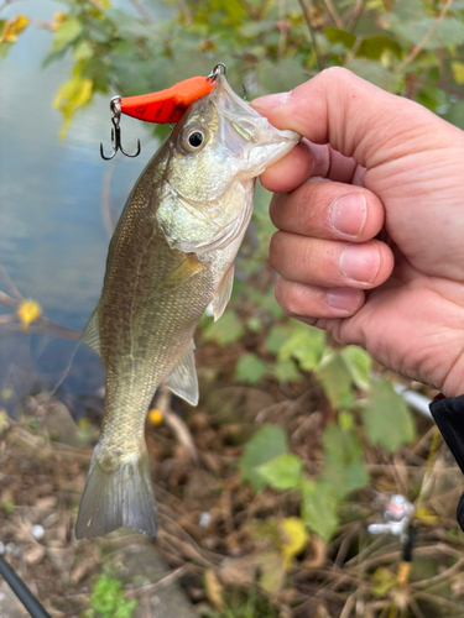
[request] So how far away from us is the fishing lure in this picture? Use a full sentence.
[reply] Measured from the camera, the fishing lure is 17.9cm away.
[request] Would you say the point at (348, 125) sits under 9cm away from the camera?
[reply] Nope.
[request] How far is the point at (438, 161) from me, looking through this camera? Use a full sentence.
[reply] The depth at the point at (438, 161) is 19.4cm.
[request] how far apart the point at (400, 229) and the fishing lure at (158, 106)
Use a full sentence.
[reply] The actual distance between the point at (400, 229) and the fishing lure at (158, 106) is close to 9.9cm.
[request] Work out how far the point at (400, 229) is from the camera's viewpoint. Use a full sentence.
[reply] From the lens, the point at (400, 229) is about 21.1cm away.
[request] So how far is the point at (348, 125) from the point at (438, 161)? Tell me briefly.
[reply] Straight-line distance, the point at (348, 125) to the point at (438, 161): 3.4cm.
